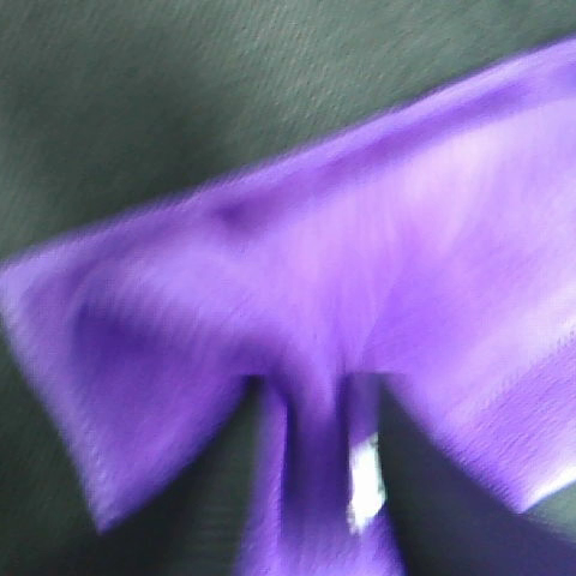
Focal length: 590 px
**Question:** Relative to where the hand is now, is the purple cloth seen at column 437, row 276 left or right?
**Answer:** Right

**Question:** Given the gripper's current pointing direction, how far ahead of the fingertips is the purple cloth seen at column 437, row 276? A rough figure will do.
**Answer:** 6 centimeters

